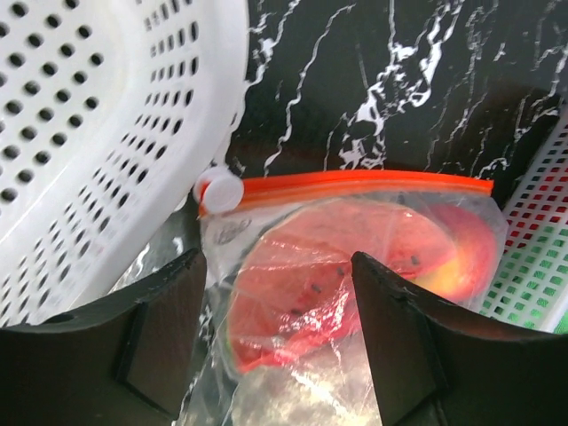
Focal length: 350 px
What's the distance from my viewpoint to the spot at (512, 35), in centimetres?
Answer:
30.4 centimetres.
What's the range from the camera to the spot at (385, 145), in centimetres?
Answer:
27.1 centimetres, roughly.
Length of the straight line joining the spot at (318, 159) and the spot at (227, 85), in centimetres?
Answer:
About 13.6 centimetres apart.
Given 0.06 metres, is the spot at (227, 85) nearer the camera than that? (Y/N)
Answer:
N
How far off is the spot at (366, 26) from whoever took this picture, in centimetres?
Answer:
The spot at (366, 26) sits about 23.6 centimetres away.
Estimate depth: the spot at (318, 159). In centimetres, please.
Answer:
Its depth is about 24.7 centimetres.
